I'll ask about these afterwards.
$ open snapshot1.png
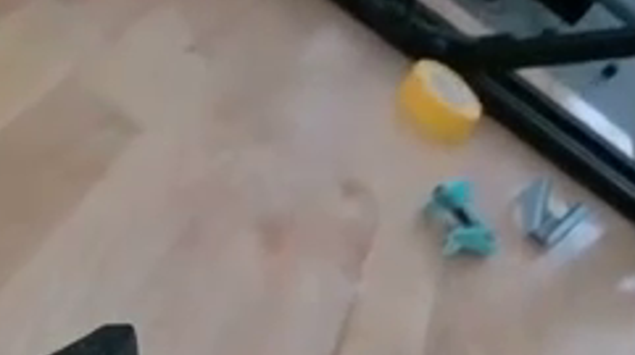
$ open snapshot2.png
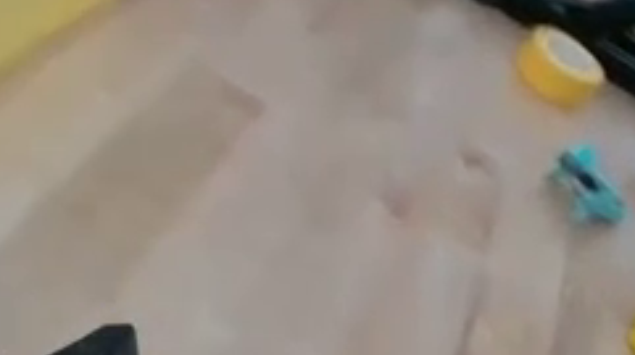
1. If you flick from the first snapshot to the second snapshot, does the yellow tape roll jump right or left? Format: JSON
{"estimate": "right"}
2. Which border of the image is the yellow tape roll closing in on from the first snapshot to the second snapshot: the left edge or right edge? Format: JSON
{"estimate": "right edge"}
